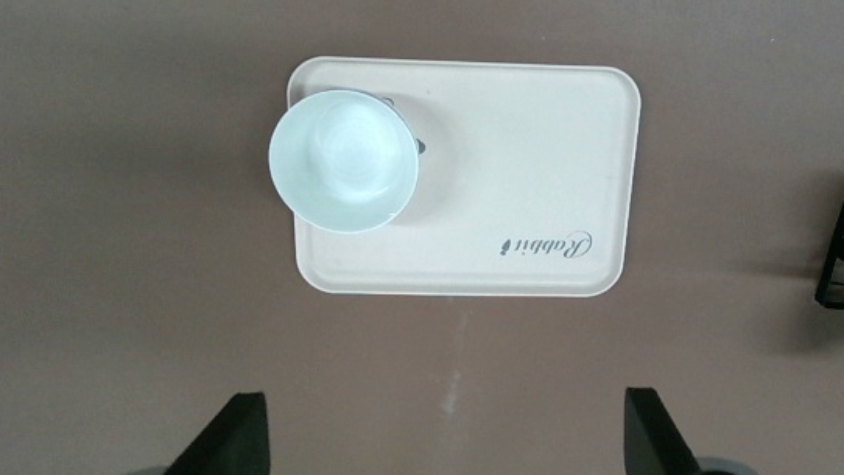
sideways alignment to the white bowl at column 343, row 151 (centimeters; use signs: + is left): 11.5
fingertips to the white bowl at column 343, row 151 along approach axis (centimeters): 36.5
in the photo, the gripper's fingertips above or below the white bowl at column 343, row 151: below
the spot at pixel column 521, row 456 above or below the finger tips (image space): below
